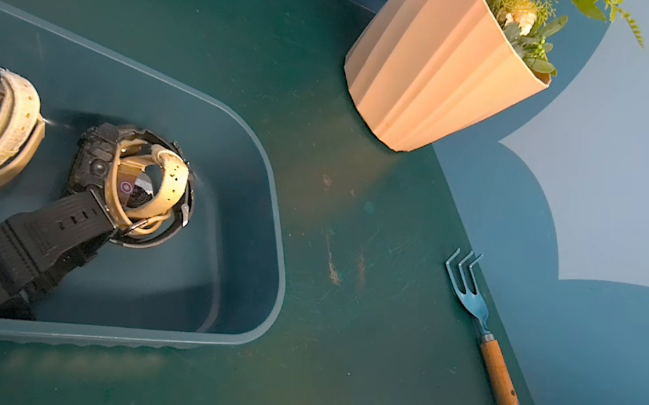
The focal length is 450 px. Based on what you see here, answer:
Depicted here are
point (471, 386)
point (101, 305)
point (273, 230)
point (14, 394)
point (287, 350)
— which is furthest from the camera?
point (471, 386)

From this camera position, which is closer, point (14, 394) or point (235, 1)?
point (14, 394)

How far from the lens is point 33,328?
0.176 m

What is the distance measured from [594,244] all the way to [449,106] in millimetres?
293

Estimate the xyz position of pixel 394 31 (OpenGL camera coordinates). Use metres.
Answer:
(0.075, 0.177, -0.526)

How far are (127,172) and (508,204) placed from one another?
23.20 inches

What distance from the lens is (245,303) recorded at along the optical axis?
0.991 feet

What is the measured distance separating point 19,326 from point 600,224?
2.235ft

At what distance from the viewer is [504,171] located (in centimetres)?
70.4

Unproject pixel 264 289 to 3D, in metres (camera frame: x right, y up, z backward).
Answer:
(-0.042, -0.056, -0.294)

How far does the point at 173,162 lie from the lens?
0.837ft

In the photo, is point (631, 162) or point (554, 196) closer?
point (631, 162)

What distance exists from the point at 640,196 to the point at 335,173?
16.16 inches

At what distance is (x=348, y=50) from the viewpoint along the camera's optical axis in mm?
621

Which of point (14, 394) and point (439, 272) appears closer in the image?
point (14, 394)

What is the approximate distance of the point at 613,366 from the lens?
2.060 feet

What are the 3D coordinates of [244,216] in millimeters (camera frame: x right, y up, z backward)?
(-61, -11, -327)

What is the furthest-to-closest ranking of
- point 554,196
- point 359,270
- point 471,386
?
point 554,196 > point 471,386 > point 359,270

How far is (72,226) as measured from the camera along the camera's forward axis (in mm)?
197

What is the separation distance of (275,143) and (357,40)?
0.279m

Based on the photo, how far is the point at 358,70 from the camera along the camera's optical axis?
56.7 cm

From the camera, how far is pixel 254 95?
44.2cm
